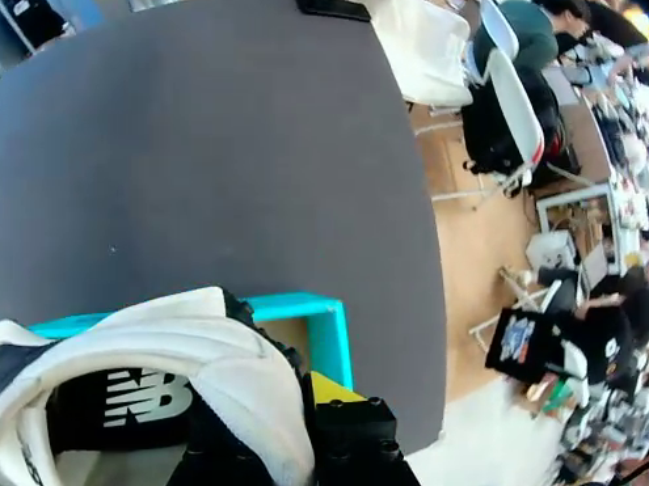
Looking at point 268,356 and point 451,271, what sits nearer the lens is point 268,356.
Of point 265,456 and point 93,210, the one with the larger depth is point 93,210.
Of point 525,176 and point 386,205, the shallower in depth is point 386,205.
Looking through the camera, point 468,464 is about 127 cm away.
